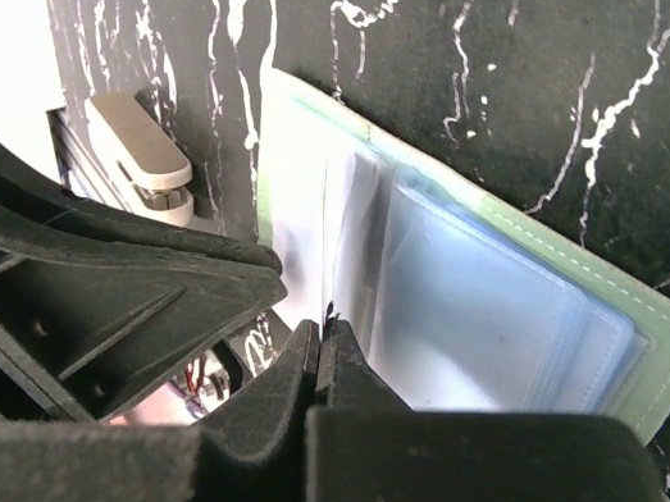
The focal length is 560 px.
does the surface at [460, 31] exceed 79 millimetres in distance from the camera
yes
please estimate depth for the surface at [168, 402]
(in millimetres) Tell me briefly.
From where the picture was taken, the surface at [168, 402] is about 462 millimetres away.
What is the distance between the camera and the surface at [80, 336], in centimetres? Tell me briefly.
The distance from the camera to the surface at [80, 336] is 17.7 centimetres.
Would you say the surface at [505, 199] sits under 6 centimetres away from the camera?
no
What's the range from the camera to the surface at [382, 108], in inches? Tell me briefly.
The surface at [382, 108] has a depth from the camera of 6.4 inches.
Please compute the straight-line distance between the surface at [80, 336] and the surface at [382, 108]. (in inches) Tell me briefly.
Between the surface at [80, 336] and the surface at [382, 108], the distance is 4.6 inches.
